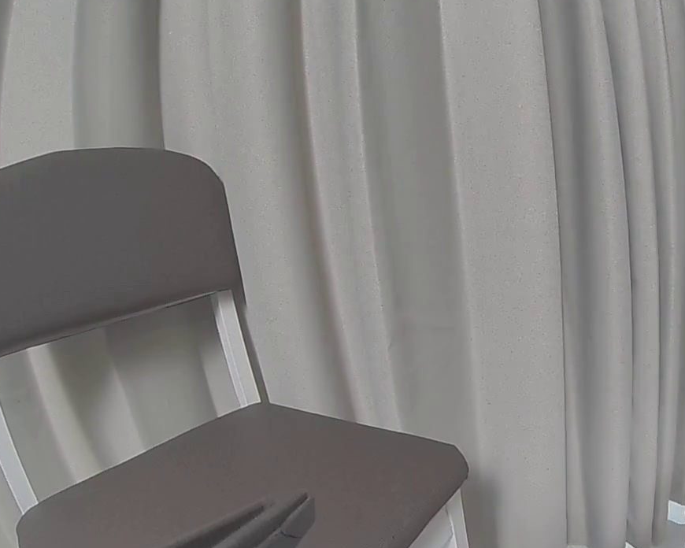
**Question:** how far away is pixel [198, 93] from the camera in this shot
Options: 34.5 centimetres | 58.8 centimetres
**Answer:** 58.8 centimetres

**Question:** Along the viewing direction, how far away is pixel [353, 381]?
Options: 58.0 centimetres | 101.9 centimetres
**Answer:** 58.0 centimetres

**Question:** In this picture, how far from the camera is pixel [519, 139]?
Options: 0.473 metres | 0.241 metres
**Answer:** 0.473 metres

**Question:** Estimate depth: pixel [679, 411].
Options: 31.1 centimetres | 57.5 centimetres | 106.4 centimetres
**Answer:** 57.5 centimetres

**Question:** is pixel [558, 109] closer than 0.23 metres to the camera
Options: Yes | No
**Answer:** No

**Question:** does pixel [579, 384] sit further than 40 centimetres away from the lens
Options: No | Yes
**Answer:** Yes

